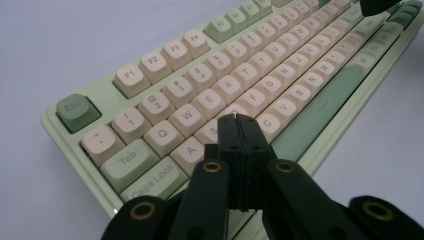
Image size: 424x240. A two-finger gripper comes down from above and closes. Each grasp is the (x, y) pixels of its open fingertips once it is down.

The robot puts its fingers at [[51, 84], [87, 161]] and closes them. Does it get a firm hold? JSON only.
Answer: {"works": false, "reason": "blocked"}

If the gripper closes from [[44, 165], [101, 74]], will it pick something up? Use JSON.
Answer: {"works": true}

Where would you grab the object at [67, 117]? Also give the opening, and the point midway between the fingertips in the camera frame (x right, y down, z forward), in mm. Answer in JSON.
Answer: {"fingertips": [[45, 134], [108, 96]], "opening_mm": 40, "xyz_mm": [-80, -4, 130]}

